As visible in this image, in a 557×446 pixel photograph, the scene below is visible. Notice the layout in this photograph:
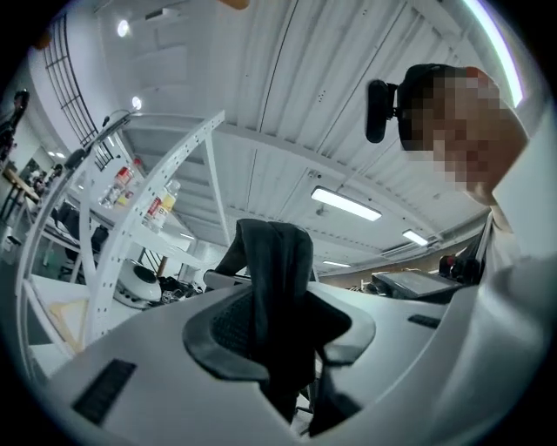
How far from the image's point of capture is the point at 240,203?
2742 millimetres

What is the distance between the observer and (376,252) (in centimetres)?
344.6

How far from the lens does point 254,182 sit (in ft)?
6.97

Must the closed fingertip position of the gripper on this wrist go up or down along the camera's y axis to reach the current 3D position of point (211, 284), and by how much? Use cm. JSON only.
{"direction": "down", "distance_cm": 4.5}

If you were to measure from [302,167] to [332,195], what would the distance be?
55.2 cm

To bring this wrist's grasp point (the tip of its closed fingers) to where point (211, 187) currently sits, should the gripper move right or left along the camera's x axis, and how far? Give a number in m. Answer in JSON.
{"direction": "left", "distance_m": 0.394}

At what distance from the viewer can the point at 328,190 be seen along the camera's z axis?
5.075 feet

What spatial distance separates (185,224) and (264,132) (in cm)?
144.1

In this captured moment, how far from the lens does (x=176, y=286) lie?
0.91 m

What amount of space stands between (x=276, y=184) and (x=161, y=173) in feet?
6.20

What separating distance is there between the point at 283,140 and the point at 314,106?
50.5cm

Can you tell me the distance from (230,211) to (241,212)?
0.26 m

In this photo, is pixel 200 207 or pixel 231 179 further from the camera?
pixel 231 179

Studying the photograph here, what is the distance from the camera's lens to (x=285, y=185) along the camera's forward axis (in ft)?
6.73

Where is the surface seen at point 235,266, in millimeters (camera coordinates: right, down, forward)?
(-64, 67, 185)

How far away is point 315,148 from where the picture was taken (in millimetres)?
1409

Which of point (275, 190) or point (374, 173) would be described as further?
point (275, 190)

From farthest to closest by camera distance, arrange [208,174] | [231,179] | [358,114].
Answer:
[231,179] → [358,114] → [208,174]

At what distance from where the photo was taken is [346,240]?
3.35 m

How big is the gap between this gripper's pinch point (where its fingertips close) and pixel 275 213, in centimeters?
281.8

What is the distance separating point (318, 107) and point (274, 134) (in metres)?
0.56

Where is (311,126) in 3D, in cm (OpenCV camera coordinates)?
(34.4, -99.6, 118.5)

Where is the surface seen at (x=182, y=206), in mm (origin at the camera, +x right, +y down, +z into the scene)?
(-870, -132, 1034)

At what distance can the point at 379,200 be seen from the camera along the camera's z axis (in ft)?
5.79

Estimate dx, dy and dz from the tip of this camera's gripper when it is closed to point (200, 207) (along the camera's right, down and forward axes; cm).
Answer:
(-64.4, -16.5, 87.1)

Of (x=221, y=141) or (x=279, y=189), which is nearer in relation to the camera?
(x=221, y=141)

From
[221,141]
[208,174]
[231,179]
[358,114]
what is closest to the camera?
[208,174]
